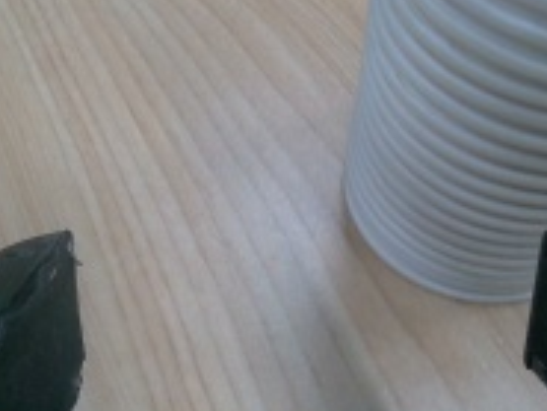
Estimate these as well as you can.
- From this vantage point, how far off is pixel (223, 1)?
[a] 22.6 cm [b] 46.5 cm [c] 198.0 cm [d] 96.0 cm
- a
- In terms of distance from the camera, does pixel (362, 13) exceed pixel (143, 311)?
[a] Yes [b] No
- a
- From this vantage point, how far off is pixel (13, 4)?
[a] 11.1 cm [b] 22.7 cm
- b
